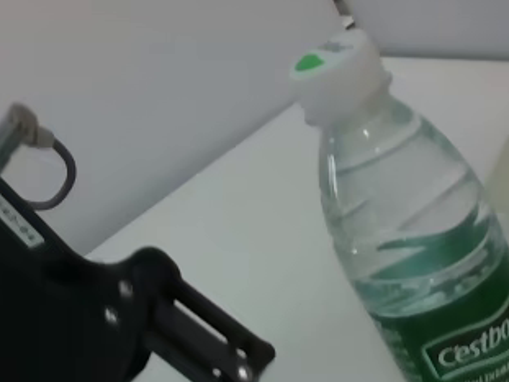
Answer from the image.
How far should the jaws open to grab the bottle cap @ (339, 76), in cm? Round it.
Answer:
3 cm.
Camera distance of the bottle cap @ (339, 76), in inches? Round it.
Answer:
13 in.
